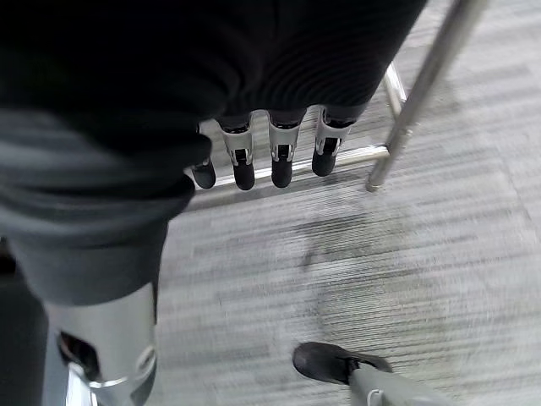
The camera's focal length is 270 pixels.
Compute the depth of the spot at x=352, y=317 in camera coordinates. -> 57.7 centimeters
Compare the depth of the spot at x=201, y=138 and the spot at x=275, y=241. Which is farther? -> the spot at x=275, y=241
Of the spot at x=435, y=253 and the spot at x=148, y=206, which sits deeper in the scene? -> the spot at x=435, y=253
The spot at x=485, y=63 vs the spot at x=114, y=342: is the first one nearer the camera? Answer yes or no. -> no
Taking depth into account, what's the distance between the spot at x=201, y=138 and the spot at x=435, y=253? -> 64.6 centimeters
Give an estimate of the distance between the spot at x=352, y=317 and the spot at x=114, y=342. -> 58.7 centimeters
